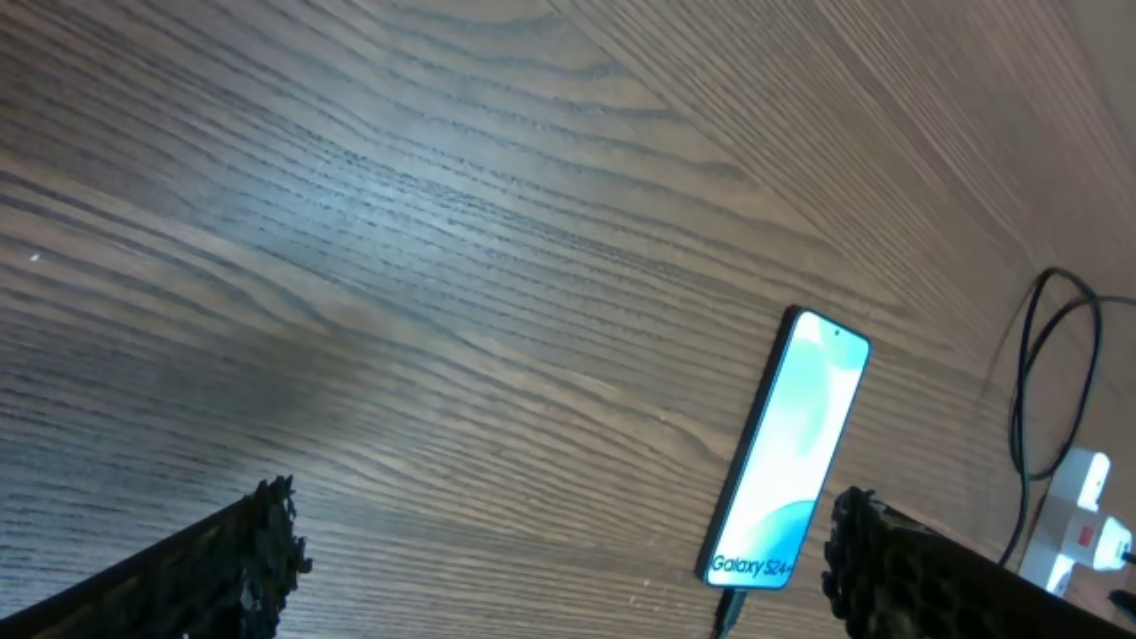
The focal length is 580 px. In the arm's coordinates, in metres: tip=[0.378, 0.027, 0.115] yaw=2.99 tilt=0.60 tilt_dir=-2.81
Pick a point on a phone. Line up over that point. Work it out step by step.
Phone: pixel (819, 361)
Where the gripper would land: (378, 357)
Offset right in the picture ≈ 0.232 m
Offset up in the picture ≈ -0.028 m
Picture right, in the arm's axes = (cos(yaw), sin(yaw)) = (cos(2.99), sin(2.99)) = (-0.989, 0.151)
Picture up, in the arm's axes = (-sin(yaw), cos(yaw)) = (-0.151, -0.989)
Move = offset right × picture right + offset up × picture up = 0.232 × (-0.989, 0.151) + (-0.028) × (-0.151, -0.989) = (-0.225, 0.063) m
New position = tip + move = (0.378, 0.027) + (-0.225, 0.063) = (0.153, 0.090) m
Distance to move = √((-0.225)² + 0.063²) = 0.234 m
Already lined up (within 0.02 m)? 0.234 ≥ 0.02, so no
